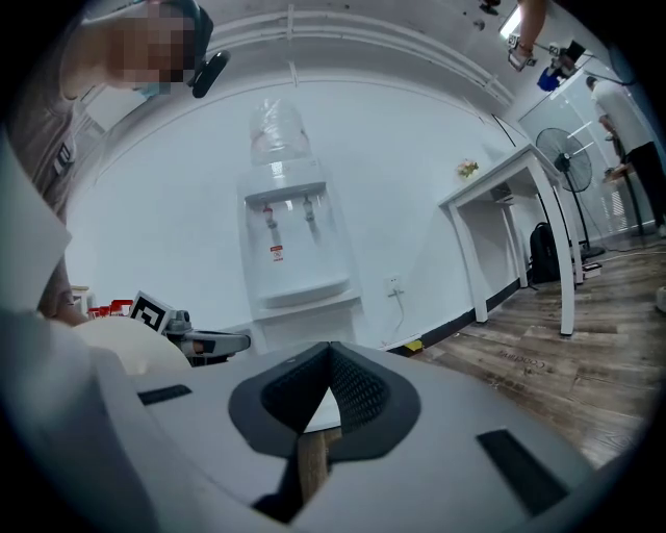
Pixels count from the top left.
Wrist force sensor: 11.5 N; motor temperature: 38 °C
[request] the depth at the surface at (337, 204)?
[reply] The camera is separated from the surface at (337, 204) by 440mm.
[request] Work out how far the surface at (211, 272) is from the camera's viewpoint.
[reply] From the viewpoint of this photo, the surface at (211, 272) is 638mm away.
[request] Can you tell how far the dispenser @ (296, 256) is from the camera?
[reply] From where the picture was taken, the dispenser @ (296, 256) is about 431mm away.
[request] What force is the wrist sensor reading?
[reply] 11.5 N
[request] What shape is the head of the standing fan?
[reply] The head of the fan is round.
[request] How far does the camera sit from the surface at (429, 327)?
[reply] Relative to the camera, the surface at (429, 327) sits at a depth of 712mm.
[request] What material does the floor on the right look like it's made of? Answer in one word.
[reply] Wood
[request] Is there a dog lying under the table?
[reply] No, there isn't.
